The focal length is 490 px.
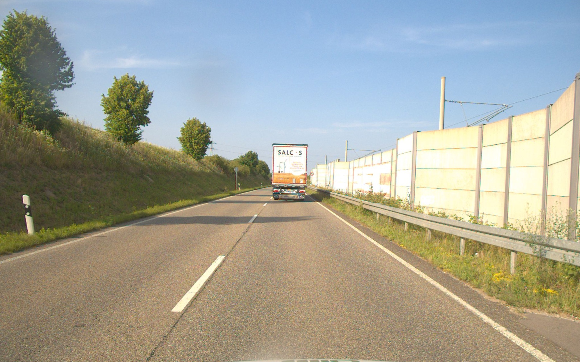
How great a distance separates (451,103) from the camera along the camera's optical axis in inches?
1186

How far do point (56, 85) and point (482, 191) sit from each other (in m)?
23.0

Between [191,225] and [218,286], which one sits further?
[191,225]

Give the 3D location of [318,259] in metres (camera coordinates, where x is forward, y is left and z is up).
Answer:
(9.53, -0.56, -1.47)

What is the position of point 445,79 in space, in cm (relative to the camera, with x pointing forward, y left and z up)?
(2992, -952, 592)

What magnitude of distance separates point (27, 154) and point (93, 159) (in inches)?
286

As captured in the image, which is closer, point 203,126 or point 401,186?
point 401,186

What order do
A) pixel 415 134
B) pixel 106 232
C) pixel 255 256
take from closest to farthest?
pixel 255 256 < pixel 106 232 < pixel 415 134

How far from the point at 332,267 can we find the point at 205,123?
66059 mm

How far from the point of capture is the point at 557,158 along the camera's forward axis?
51.2 feet

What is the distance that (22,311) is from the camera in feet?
17.4

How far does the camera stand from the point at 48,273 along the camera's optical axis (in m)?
7.38

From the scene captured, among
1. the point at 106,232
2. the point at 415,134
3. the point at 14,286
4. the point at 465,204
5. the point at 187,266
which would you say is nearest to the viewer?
the point at 14,286

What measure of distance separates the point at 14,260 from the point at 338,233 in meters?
8.75

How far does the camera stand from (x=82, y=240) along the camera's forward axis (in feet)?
36.8

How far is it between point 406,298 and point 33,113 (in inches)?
958

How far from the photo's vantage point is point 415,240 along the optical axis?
39.5 feet

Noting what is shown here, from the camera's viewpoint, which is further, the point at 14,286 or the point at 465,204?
the point at 465,204

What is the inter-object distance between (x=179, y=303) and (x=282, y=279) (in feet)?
6.65

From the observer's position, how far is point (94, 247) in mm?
10123

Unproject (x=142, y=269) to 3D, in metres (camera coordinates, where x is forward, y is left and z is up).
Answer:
(7.99, 2.40, -1.36)

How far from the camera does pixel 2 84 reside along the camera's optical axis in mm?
25879

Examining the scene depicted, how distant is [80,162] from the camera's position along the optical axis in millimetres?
25874
